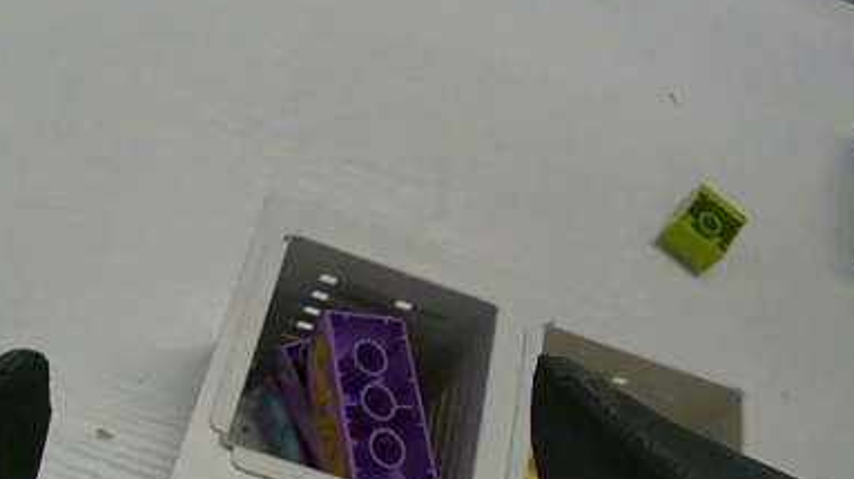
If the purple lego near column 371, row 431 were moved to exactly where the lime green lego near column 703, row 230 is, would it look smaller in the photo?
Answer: yes
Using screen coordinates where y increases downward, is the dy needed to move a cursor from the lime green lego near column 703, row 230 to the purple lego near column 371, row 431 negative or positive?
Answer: positive
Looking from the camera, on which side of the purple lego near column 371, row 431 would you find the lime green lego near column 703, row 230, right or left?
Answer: right
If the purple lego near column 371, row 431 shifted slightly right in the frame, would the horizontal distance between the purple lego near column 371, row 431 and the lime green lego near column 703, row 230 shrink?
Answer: yes
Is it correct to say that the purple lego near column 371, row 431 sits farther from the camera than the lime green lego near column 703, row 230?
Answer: no
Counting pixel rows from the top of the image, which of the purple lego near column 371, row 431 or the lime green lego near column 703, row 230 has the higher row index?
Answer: the purple lego
